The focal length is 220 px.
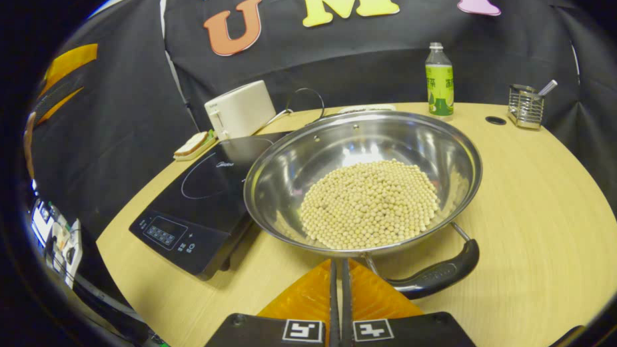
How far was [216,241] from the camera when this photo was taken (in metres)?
0.217

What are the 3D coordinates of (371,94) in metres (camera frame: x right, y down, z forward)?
(0.221, -0.328, 0.711)

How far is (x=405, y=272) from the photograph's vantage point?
6.72 inches

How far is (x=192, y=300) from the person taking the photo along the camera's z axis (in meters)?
0.199

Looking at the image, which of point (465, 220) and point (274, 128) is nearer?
point (465, 220)

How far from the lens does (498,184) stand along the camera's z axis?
0.703 ft

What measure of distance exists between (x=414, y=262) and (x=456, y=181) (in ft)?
0.375

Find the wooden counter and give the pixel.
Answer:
[542, 200]

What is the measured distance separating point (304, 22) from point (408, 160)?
73.3 centimetres

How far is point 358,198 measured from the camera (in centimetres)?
26.7

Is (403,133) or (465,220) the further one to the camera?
(403,133)

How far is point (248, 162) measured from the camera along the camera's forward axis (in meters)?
0.373

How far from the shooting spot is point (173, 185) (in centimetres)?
37.7

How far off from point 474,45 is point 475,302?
0.819 meters

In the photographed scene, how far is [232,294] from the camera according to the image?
20.0cm

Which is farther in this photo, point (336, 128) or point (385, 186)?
point (336, 128)

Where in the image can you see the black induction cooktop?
(194, 200)

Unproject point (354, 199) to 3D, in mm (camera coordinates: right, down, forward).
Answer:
(58, 38, 267)

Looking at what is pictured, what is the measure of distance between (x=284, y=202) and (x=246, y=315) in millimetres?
214
